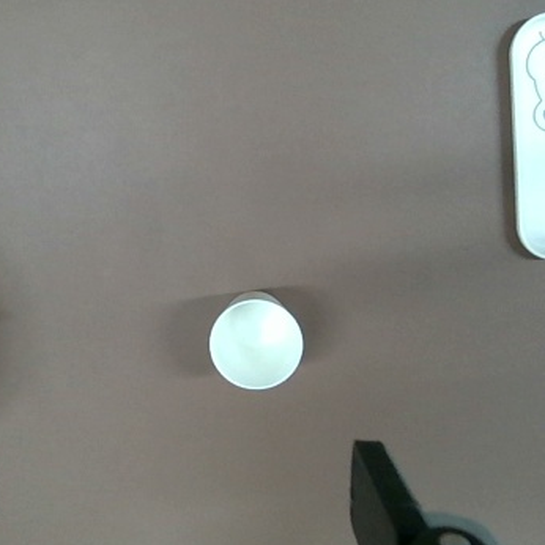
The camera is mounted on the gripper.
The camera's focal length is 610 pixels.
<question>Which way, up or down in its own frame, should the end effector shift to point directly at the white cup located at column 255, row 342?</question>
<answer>down</answer>
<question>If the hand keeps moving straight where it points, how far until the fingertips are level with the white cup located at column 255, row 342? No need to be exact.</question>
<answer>14 in</answer>
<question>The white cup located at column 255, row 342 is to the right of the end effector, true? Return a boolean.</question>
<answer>true</answer>
